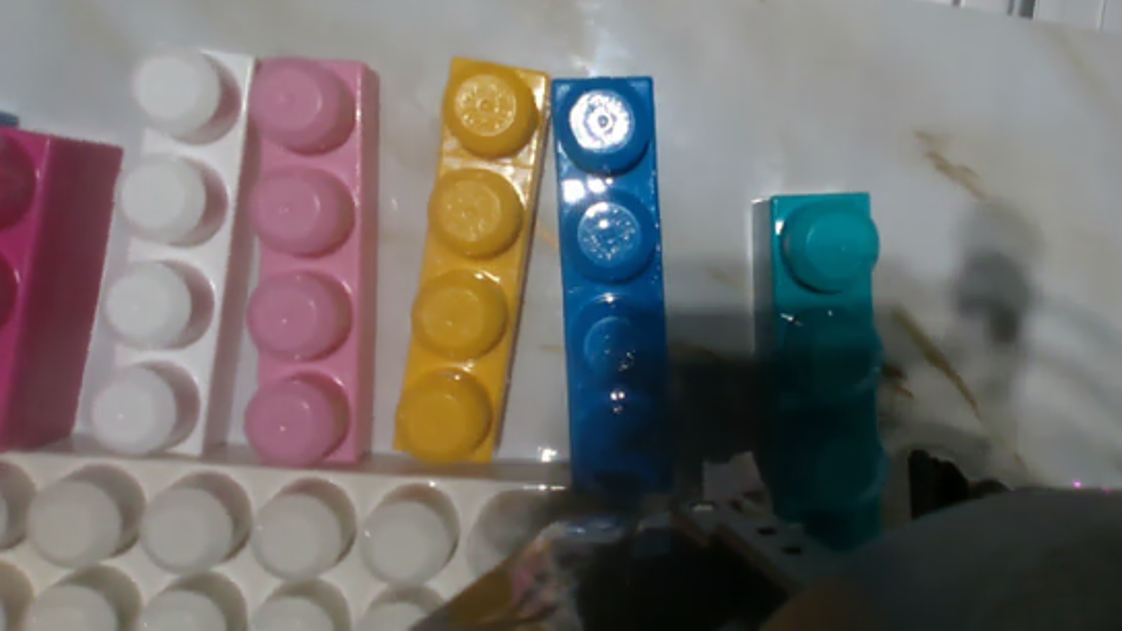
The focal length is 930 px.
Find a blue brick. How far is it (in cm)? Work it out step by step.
Position in the image: (603, 108)
Edges: (601, 78), (624, 502)
Size in pixels = √((624 - 601)² + (502 - 78)²) = 425 px
Physical size ≈ 12.7 cm
Distance = focal length · physical size / size in pixels = 930 · 12.7 / 425 = 27.8 cm
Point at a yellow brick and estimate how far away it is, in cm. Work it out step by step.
Position in the image: (491, 112)
Edges: (444, 461), (502, 67)
Size in pixels = √((502 - 444)² + (461 - 67)²) = 398 px
Physical size ≈ 11.9 cm
Distance = focal length · physical size / size in pixels = 930 · 11.9 / 398 = 27.8 cm
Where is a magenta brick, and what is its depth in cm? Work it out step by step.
Position in the image: (56, 170)
Edges: (60, 139), (60, 438)
Size in pixels = 438 - 139 = 299 px
Physical size ≈ 9.7 cm
Distance = focal length · physical size / size in pixels = 930 · 9.7 / 299 = 30.2 cm
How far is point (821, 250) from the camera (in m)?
0.274
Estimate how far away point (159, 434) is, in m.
0.279
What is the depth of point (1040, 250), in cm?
33.1
